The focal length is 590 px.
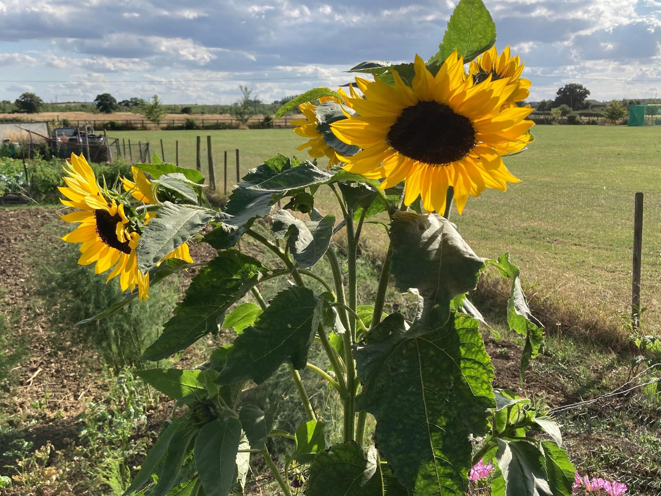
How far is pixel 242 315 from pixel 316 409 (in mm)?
2108

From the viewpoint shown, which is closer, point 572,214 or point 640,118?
point 572,214

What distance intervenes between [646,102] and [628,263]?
73.7 metres

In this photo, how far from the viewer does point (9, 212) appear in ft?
37.2

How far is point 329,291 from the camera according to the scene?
104cm

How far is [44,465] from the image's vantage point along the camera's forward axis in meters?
3.29

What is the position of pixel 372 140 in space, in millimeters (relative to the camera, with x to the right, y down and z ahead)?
(60, -156, 851)

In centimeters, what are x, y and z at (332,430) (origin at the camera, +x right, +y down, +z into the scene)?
(1, 91, 294)

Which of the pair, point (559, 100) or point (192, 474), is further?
point (559, 100)

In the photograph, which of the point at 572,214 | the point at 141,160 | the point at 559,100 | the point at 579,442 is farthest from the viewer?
the point at 559,100

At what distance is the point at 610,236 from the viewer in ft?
30.7

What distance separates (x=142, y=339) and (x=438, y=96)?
370 cm

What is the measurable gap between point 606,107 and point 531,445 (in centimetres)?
7017

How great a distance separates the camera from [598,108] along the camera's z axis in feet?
224

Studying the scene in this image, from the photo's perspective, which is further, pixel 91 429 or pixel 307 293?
pixel 91 429

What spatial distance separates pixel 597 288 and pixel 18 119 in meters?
51.8

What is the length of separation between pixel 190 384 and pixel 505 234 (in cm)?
909

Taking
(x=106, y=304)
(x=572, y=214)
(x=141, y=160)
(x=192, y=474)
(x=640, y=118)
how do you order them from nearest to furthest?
1. (x=192, y=474)
2. (x=106, y=304)
3. (x=572, y=214)
4. (x=141, y=160)
5. (x=640, y=118)

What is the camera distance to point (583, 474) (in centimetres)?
285

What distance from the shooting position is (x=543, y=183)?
52.7 feet

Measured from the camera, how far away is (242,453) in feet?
3.89

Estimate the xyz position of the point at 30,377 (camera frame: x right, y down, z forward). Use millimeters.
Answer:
(-2396, 1034, 4568)

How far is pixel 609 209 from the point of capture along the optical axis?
11.7 metres
